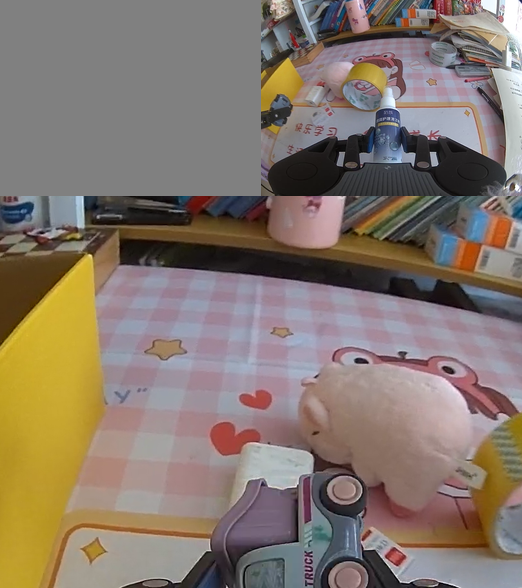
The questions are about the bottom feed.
Input: Width across the pink plush pig at <383, 418>, please.
A) 10 cm B) 2 cm C) 4 cm D) 6 cm
Output: A) 10 cm
Input: closer to camera: the pink plush pig at <383, 418> or the toy truck at <302, 569>?
A) the toy truck B) the pink plush pig
Output: A) the toy truck
